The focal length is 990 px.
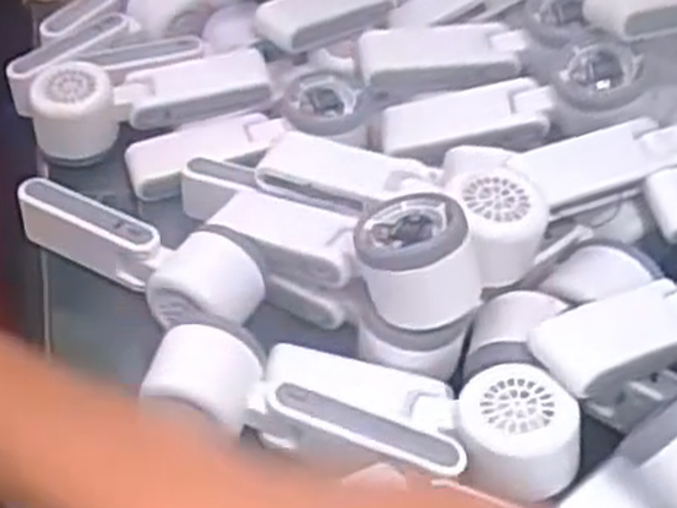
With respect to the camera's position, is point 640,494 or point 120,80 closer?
point 640,494

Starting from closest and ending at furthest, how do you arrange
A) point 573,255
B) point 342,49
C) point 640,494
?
point 640,494, point 573,255, point 342,49

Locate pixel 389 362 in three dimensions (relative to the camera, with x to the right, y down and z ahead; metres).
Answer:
(0.027, 0.060, 0.563)

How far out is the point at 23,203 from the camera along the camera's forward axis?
1.931 ft

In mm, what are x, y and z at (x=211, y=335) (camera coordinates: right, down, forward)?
(-68, 43, 526)

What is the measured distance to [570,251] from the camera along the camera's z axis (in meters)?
0.610

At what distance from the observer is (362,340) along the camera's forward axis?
566mm

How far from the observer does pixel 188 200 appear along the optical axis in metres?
0.635

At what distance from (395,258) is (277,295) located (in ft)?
0.333

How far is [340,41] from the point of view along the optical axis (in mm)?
682

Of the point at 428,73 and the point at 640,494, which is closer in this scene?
the point at 640,494

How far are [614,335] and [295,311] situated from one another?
0.169m

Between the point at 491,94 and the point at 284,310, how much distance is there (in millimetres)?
201

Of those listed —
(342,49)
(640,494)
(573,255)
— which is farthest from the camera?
(342,49)

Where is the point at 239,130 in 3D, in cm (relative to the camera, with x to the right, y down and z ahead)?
(-6.6, -8.2, 65.5)

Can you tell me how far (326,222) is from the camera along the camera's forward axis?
0.576 m

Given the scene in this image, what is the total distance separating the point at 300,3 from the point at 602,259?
0.258 m

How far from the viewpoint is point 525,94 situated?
0.643 metres

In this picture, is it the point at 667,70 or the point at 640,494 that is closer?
the point at 640,494

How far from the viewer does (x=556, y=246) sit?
0.609 meters

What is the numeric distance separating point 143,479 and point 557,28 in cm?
44.7

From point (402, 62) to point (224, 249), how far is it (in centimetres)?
19.5

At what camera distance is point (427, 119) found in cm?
66.4
